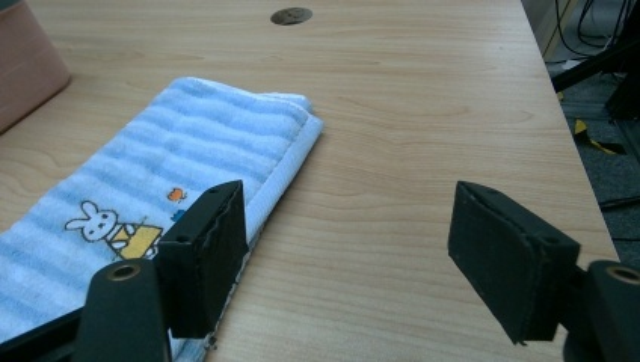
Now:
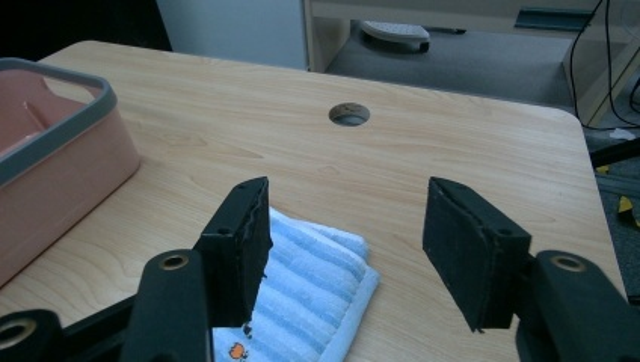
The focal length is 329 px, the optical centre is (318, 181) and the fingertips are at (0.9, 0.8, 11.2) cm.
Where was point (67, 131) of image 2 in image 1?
out of view
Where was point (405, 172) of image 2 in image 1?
[350, 51]
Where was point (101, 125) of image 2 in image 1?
[9, 18]
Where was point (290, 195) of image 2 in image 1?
[232, 82]
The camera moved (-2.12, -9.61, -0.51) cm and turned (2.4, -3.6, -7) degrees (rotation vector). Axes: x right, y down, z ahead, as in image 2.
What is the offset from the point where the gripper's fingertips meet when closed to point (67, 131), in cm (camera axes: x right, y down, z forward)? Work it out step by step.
Match in image 1: out of view, so can't triangulate
Depth by eye ≈ 25.5 cm
Right of the camera ≈ -19.7 cm
Down from the camera ≈ -3.9 cm
From the fingertips = (right, down, depth) - fingertips = (-19.7, -3.9, 25.5) - (0.9, 0.8, 11.2) = (-20.6, -4.7, 14.3) cm
Would the fingertips close on that exact spot? no
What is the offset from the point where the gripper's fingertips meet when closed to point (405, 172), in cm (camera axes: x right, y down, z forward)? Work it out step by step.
Match in image 1: (350, 51)
Lens distortion: small
Without the rotation = (350, 51) rotated by (-2.4, 3.6, 7) degrees = (385, 72)
Disparity in y = 72 - 172 = -100 px
Pixels from centre = 72 - 181 = -109 px
Depth = (focal length × move down - pixels from centre × move ahead) / disparity = (329 × (-9.61) - (-109) × (-0.51)) / (-100) = (-3161.69 - 55.59) / (-100) = -3217.28 / (-100) = 32.2 cm
Right of the camera = (x - centre x) × depth / focal length = (405 - 318) × 32.2 / 329 = 8.5 cm
Down from the camera = (y - centre y) × depth / focal length = (172 - 181) × 32.2 / 329 = -0.9 cm
From the fingertips = (right, down, depth) - fingertips = (8.5, -0.9, 32.2) - (0.9, 0.8, 11.2) = (7.6, -1.7, 21.0) cm
Would the fingertips close on that exact spot? no
